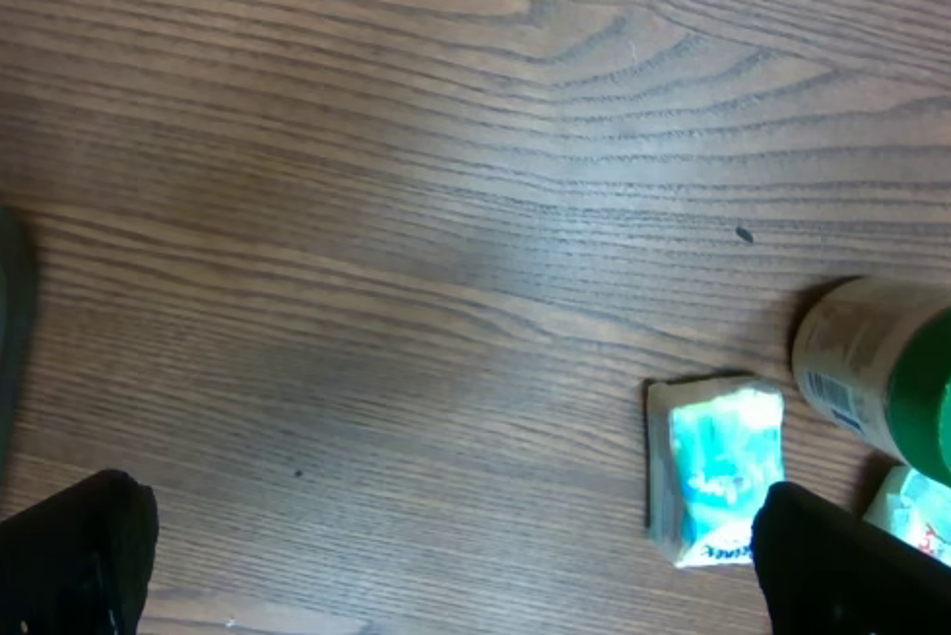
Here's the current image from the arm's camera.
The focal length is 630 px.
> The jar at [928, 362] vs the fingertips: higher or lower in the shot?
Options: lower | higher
higher
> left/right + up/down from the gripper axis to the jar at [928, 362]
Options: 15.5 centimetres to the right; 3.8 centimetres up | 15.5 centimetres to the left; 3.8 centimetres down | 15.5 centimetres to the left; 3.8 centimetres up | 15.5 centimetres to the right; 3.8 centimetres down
15.5 centimetres to the right; 3.8 centimetres down
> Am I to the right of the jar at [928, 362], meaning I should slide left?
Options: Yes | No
No
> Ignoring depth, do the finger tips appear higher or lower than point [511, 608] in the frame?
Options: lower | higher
higher
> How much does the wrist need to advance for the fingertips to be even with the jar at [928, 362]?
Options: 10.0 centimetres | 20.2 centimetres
10.0 centimetres
